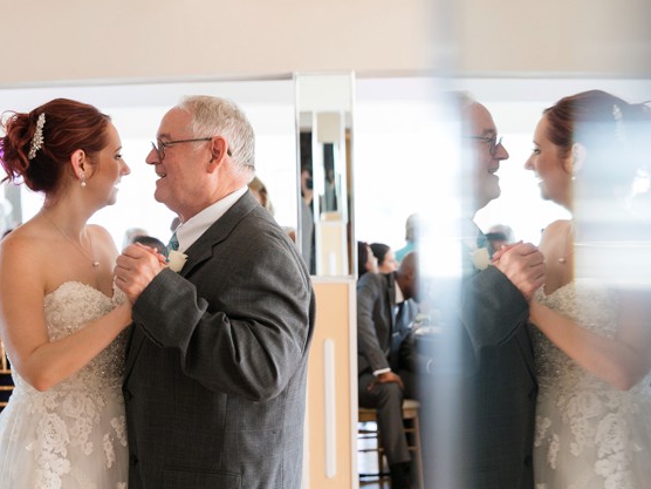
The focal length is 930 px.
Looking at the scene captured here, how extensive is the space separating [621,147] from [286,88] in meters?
7.91

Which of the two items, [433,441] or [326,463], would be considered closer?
[433,441]

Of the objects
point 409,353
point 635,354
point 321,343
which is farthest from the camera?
point 409,353

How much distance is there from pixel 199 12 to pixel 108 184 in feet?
9.48

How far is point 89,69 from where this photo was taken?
4976 millimetres

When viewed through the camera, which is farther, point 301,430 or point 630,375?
point 301,430

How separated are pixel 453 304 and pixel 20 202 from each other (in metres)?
8.39

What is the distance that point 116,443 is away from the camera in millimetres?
2152

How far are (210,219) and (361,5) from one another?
3.30 meters

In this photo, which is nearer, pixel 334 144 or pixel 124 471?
pixel 124 471

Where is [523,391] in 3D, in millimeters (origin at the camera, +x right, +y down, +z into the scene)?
(65, 48, 320)

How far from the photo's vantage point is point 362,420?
18.8ft

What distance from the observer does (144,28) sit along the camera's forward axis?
497cm

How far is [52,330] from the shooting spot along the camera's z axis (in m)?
2.15

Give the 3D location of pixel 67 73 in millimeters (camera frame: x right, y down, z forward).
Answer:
(-1410, -935, 4979)

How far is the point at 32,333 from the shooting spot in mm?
2099

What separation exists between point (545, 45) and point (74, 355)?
1846 mm

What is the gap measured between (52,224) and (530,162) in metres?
2.13

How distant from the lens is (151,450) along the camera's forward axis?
1886 millimetres

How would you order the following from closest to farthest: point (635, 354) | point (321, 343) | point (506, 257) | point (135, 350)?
point (635, 354) < point (506, 257) < point (135, 350) < point (321, 343)

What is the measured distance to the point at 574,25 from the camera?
24 cm

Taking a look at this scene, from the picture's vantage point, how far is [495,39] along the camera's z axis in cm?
32

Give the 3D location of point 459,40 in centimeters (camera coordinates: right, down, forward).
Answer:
(5, -8, 36)
